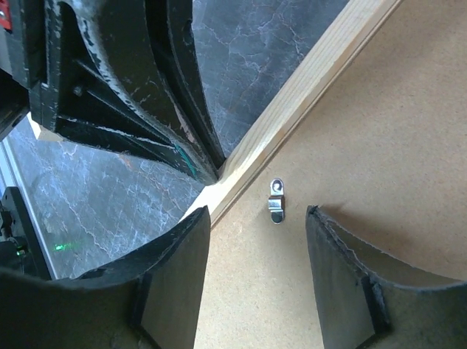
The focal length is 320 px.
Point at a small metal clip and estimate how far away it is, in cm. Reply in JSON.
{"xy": [277, 199], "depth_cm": 16.3}
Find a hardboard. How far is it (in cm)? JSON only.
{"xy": [429, 152], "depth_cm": 12.7}
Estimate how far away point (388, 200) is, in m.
0.14
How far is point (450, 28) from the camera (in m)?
0.12
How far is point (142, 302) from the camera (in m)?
0.07
